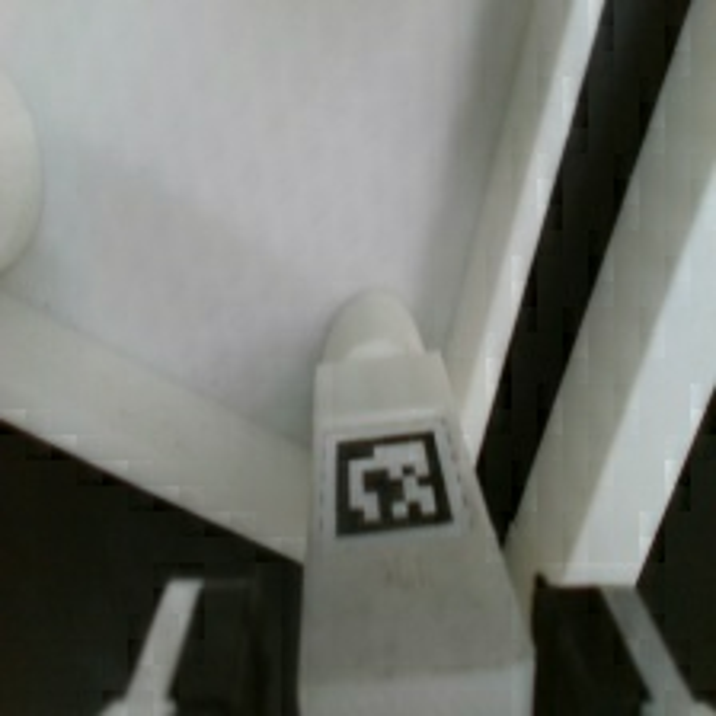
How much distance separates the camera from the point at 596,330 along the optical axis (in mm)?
149

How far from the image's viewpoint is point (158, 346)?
0.495 feet

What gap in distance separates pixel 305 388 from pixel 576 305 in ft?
0.28

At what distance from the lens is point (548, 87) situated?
0.12m

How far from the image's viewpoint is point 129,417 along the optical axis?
0.14 meters

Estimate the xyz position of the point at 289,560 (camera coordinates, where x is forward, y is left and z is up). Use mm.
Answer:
(170, 25, -40)

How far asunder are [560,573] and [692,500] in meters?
0.06

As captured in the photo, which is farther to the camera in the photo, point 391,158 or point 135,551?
point 135,551

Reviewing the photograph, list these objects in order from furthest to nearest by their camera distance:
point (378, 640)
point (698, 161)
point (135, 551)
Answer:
1. point (135, 551)
2. point (698, 161)
3. point (378, 640)

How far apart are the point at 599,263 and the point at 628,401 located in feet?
0.10

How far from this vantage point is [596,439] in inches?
5.57

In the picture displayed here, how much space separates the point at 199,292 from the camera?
5.83 inches

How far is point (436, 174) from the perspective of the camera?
0.14 metres

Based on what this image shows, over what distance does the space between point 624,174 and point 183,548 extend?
0.15 m

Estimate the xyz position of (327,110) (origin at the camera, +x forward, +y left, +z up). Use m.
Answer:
(0.140, 0.010, 0.038)

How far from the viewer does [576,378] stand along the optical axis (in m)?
0.15

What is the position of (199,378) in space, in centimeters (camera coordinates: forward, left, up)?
(15.4, 5.0, -0.5)

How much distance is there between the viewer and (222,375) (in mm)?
154

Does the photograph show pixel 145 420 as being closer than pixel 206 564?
Yes

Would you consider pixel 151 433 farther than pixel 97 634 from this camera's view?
No

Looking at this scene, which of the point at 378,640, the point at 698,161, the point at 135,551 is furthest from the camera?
the point at 135,551

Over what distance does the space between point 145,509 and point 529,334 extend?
126 millimetres
